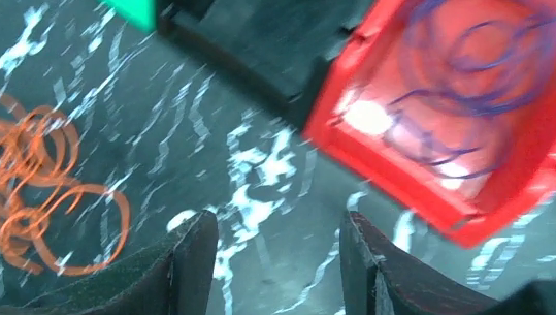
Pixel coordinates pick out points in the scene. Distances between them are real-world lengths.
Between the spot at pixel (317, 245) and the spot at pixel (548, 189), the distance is 14.6 centimeters.
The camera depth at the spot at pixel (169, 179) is 32.2 centimeters.
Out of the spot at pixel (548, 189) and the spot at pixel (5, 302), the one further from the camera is the spot at pixel (5, 302).
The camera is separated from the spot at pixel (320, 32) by 30.4 centimeters.
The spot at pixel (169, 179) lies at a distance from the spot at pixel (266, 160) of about 7.2 centimeters.
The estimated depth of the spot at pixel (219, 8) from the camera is 31.7 centimeters.
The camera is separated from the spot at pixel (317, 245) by 29.9 centimeters.
